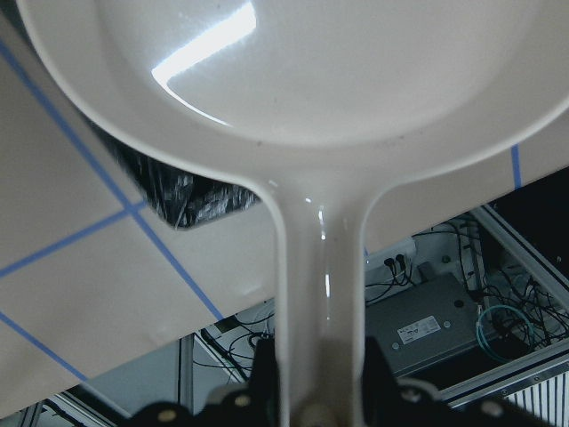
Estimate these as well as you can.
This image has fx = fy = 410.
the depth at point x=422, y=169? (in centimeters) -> Its depth is about 15.1 cm.
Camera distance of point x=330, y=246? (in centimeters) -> It's roughly 14.3 cm from the lens.
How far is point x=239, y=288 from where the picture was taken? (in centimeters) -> It's about 59.6 cm away.
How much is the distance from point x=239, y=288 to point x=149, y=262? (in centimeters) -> ~13.2 cm
